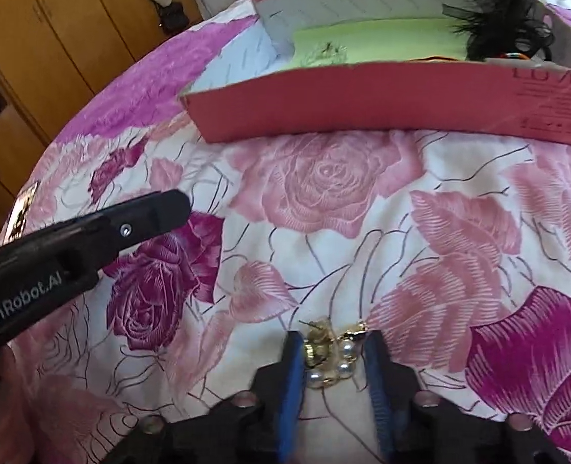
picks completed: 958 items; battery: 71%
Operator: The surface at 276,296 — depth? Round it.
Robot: approximately 13 cm
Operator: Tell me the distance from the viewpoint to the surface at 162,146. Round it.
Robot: approximately 25 cm
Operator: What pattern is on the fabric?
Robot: It has pink and purple flowers with thin curling vines on a pale background.
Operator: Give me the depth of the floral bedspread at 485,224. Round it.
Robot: approximately 11 cm
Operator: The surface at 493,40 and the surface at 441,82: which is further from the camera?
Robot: the surface at 493,40
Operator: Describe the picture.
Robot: A gripper with dark fingertips is positioned at a small piece of beaded, metallic jewelry on a floral fabric, with a reddish-pink open box behind it.
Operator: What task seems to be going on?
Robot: Picking up a small piece of jewelry
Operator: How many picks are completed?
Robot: 958 items
